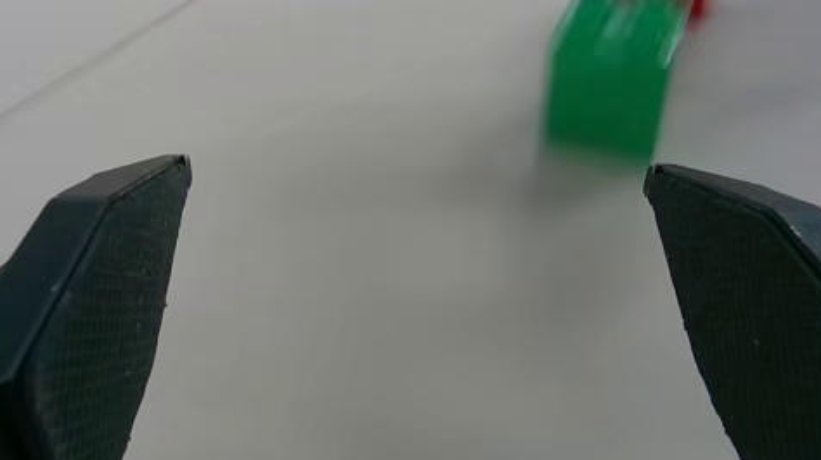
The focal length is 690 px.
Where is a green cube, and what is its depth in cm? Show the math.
Pixel: (617, 42)
Endpoints: (551, 56), (669, 74)
Size in pixels = sqrt((669 - 551)^2 + (74 - 56)^2) = 119 px
True size: about 3.3 cm
Distance = focal length * true size / size in pixels = 690 * 3.3 / 119 = 19.1 cm
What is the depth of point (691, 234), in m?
0.090
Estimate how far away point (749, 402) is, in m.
0.075
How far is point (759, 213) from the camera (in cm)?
7.5
